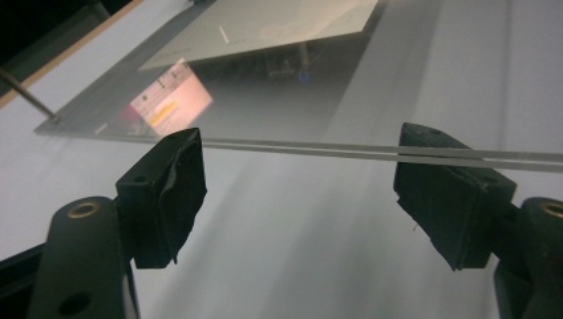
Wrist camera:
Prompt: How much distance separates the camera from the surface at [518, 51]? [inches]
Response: 6.6 in

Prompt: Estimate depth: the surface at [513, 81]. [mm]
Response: 155 mm

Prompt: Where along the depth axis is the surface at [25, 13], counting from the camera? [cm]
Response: 147.8 cm

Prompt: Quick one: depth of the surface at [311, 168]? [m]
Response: 0.155 m

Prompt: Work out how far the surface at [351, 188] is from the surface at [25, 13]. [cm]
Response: 204.9 cm

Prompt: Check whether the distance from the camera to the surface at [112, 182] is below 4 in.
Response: nope

